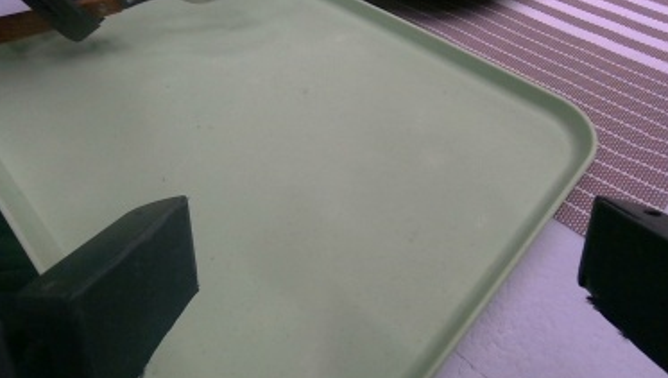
> What's the camera depth reading for the point at (158,117)? Give it in inches. No need to be exact.
10 inches
> camera to the point at (307,172) distance pls
Give it in inches. No need to be exact.
9 inches
> I want to know how far the point at (407,79) is from the camera. Give it in inches. No need to be exact.
10 inches
